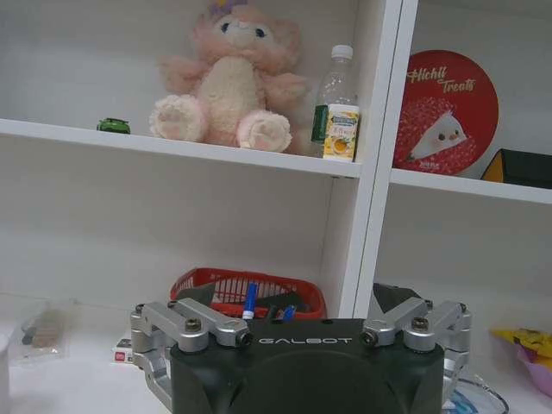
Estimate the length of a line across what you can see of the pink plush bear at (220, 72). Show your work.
Physical span ≈ 23.7 cm
Endpoints: (161, 66), (305, 83)
Span in pixels = √((305 - 161)² + (83 - 66)²) = 145 px
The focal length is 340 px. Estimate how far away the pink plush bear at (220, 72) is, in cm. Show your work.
Depth = focal length × physical span / span in pixels = 340 × 23.7 / 145 = 55.6 cm
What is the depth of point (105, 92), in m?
0.662
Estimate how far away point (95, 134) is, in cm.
43.5
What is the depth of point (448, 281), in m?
0.694
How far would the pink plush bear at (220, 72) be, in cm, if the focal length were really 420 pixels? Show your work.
Depth = focal length × physical span / span in pixels = 420 × 23.7 / 145 = 68.6 cm
